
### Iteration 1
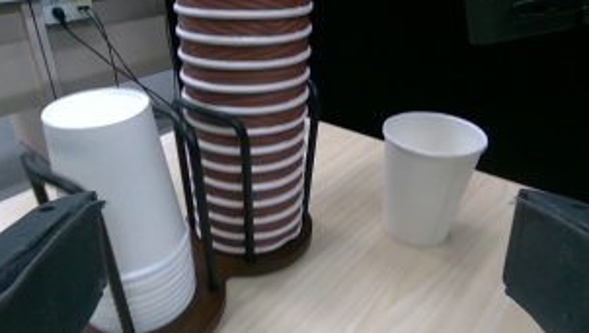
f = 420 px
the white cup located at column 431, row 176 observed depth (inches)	12.0
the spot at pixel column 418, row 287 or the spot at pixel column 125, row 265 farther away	spot at pixel column 418, row 287
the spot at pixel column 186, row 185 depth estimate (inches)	12.5

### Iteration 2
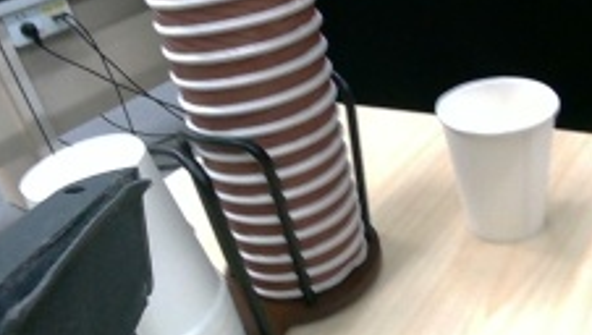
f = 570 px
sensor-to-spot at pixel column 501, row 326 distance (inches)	12.2
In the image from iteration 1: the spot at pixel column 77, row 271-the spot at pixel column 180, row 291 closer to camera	spot at pixel column 77, row 271
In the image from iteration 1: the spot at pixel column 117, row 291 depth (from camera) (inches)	8.4
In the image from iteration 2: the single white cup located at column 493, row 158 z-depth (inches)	12.8
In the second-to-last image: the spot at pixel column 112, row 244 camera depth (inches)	8.6
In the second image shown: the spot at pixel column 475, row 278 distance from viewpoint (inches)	13.6
